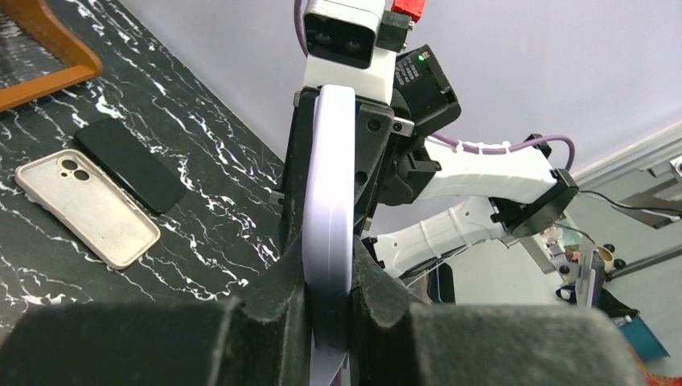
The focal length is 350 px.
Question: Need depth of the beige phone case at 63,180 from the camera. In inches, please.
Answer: 15.6

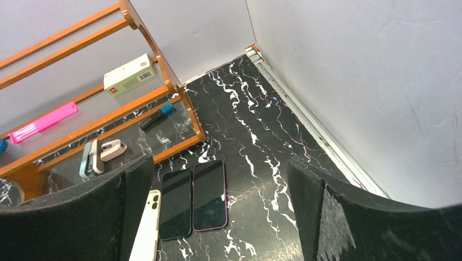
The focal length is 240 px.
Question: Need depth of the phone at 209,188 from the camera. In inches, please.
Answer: 19.6

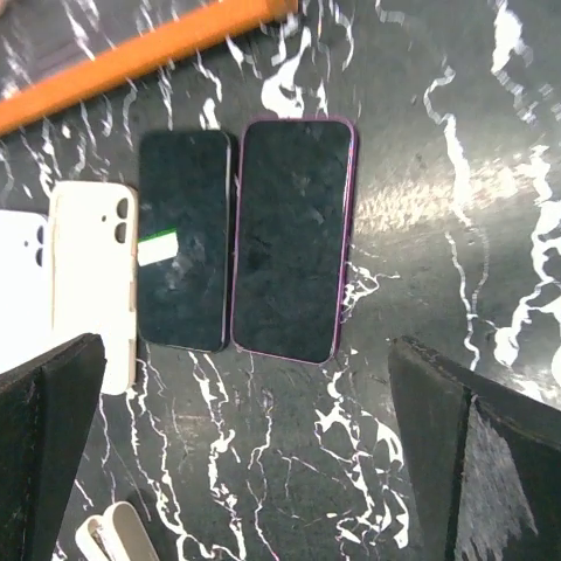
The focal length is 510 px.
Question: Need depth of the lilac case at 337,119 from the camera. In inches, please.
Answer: 11.6

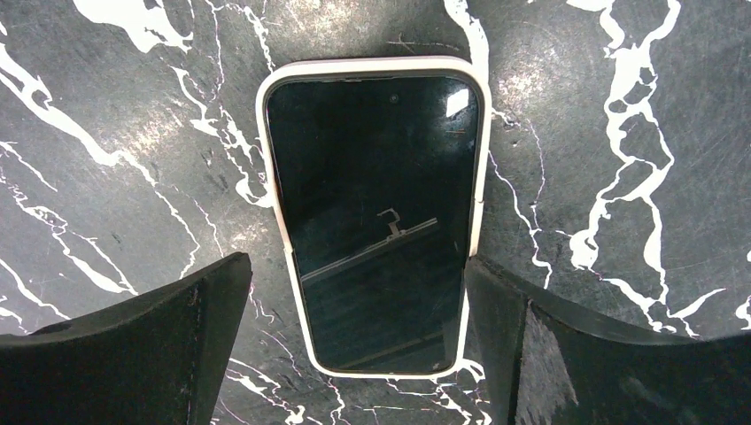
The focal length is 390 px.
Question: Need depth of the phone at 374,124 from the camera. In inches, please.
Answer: 5.0

